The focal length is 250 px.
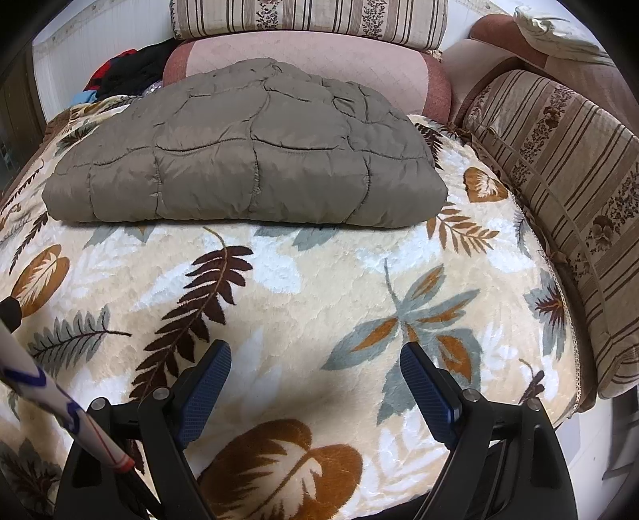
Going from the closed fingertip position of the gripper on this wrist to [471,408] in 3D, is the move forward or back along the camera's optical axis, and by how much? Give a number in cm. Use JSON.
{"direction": "back", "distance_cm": 6.8}

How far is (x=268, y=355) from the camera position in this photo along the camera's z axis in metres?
0.179

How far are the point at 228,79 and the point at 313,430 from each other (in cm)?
37.9

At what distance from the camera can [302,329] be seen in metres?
0.196

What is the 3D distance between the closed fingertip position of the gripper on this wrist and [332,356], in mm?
63

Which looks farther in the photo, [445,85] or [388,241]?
[445,85]

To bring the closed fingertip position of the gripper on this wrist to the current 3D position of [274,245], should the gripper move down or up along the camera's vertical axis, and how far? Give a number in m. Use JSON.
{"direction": "up", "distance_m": 0.067}

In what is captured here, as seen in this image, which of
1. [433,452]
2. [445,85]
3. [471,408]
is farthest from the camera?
[445,85]

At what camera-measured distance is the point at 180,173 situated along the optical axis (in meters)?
0.182

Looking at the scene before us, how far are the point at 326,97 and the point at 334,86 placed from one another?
0.093 metres

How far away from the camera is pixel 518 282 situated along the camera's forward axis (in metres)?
0.246

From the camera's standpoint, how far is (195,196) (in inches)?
7.78

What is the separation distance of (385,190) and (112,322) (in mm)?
287

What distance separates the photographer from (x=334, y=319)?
0.205 m

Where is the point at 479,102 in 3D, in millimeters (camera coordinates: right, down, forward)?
(448, -475, 429)

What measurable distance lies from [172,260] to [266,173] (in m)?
0.126

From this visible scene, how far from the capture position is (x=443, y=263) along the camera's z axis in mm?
248

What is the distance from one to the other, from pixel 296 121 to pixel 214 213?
12.0cm

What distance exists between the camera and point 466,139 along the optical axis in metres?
0.481

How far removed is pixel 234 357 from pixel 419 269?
0.198 m

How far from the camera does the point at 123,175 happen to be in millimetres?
170

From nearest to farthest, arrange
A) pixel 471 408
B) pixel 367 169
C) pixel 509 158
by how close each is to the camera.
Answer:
pixel 471 408
pixel 367 169
pixel 509 158

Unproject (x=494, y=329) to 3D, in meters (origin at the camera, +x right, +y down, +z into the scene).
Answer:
(0.188, 0.055, 0.204)

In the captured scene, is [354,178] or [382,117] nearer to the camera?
[354,178]

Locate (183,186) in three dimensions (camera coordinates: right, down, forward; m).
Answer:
(-0.121, -0.082, 0.189)

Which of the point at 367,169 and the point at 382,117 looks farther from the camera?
the point at 382,117

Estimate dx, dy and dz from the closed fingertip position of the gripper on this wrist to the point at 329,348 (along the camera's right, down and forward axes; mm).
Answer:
(10, 21, 60)
